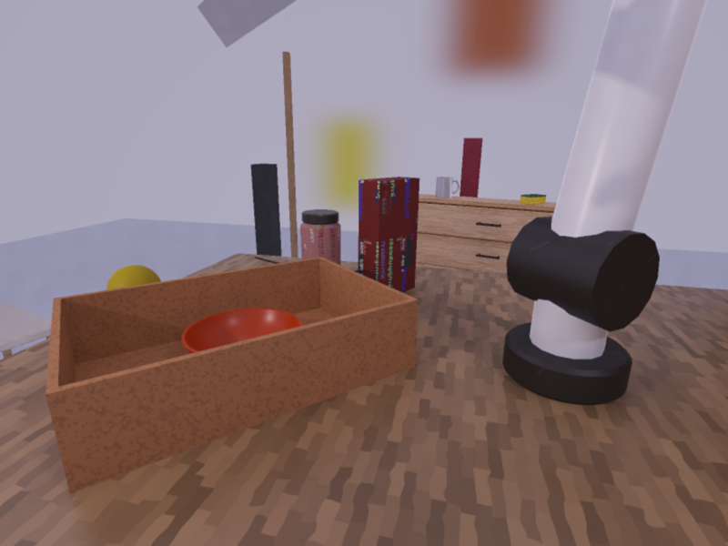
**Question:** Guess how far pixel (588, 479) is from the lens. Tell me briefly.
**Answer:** Its depth is about 29.1 centimeters.

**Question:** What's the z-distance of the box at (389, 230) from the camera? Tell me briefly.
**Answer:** Roughly 59.8 centimeters from the viewpoint.

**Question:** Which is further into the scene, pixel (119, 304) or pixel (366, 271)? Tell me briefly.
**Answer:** Pixel (366, 271).

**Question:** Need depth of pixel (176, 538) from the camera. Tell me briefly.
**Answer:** 24.4 centimeters or so.

